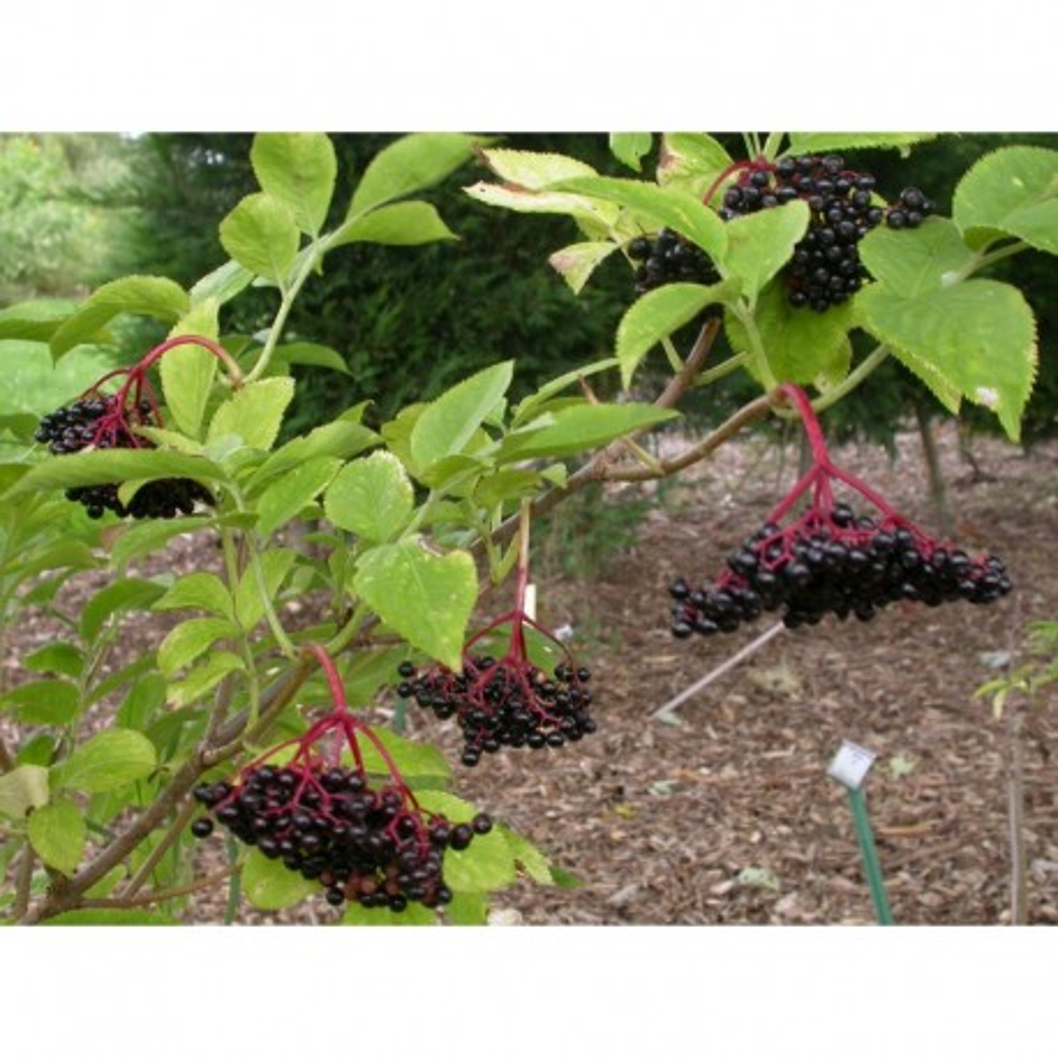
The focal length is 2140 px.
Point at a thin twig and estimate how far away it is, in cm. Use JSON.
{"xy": [717, 673], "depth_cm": 313.4}
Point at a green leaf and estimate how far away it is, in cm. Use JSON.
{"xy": [114, 470], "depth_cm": 102.2}
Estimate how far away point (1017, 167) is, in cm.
101.6
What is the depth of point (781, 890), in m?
2.611
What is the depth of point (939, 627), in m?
3.404
